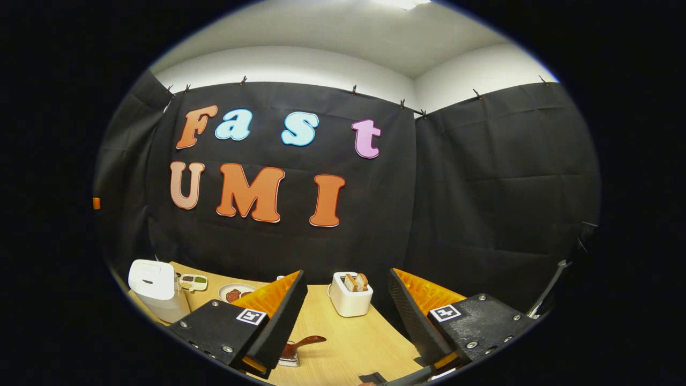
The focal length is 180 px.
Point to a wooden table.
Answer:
(343, 343)

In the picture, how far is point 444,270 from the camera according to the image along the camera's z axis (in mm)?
731

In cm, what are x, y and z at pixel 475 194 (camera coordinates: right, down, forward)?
(65.6, -0.6, 69.0)

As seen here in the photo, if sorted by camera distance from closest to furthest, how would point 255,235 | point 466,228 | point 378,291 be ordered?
point 466,228, point 255,235, point 378,291

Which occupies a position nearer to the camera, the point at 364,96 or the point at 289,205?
the point at 289,205

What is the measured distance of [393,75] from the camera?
1.257 m

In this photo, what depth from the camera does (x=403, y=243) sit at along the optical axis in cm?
102.8

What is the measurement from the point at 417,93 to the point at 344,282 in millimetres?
1804

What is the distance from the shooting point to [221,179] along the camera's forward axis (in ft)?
2.476

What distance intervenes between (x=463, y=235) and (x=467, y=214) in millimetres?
125

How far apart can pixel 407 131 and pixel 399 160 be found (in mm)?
295

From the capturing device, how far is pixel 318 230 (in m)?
0.894

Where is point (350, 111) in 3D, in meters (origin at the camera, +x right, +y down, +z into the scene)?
(0.030, -0.618, 0.982)

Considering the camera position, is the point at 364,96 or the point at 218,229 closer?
the point at 218,229

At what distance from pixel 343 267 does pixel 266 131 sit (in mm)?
982

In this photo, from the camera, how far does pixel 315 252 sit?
2.902 feet

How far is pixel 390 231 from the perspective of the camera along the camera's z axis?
1.009 meters

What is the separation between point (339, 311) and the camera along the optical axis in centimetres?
52.7
